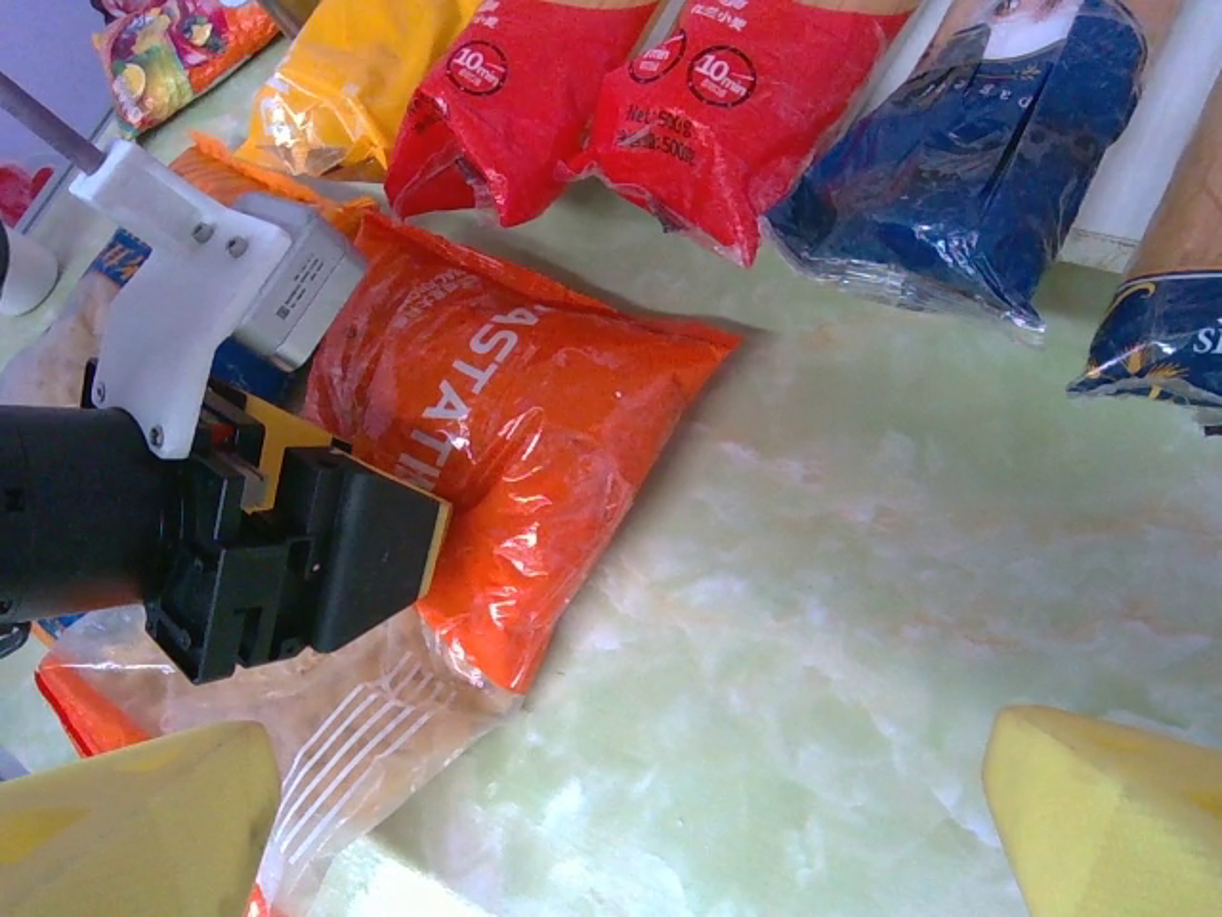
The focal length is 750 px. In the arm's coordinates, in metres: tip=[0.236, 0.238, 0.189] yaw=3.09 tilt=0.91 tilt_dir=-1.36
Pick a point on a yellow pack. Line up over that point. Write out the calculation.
Yellow pack: pixel (329, 113)
Going straight down, the gripper lands at: (800, 778)
Offset right in the picture ≈ -0.138 m
Offset up in the picture ≈ 0.236 m
Picture right, in the arm's axes = (cos(yaw), sin(yaw)) = (cos(3.09), sin(3.09)) = (-0.999, 0.052)
Picture up, in the arm's axes = (-sin(yaw), cos(yaw)) = (-0.052, -0.999)
Move = offset right × picture right + offset up × picture up = -0.138 × (-0.999, 0.052) + 0.236 × (-0.052, -0.999) = (0.126, -0.243) m
Target = tip + move = (0.236, 0.238) + (0.126, -0.243) = (0.362, -0.005) m
Distance to move = √(0.126² + (-0.243)²) = 0.274 m
Lined up before the move (within 0.02 m)? 0.274 ≥ 0.02, so no
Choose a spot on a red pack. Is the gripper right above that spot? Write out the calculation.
Red pack: pixel (711, 125)
Going straight down, the gripper lands at: (800, 778)
Offset right in the picture ≈ 0.007 m (measured in the arm's xy plane; from this camera angle, the point appears left of the landing spot)
Offset up in the picture ≈ 0.177 m
Picture right, in the arm's axes = (cos(yaw), sin(yaw)) = (cos(3.09), sin(3.09)) = (-0.999, 0.052)
Picture up, in the arm's axes = (-sin(yaw), cos(yaw)) = (-0.052, -0.999)
Move = offset right × picture right + offset up × picture up = 0.007 × (-0.999, 0.052) + 0.177 × (-0.052, -0.999) = (-0.016, -0.176) m
Target = tip + move = (0.236, 0.238) + (-0.016, -0.176) = (0.220, 0.062) m
Distance to move = √((-0.016)² + (-0.176)²) = 0.177 m
Lined up (within 0.02 m)? 0.177 ≥ 0.02, so no
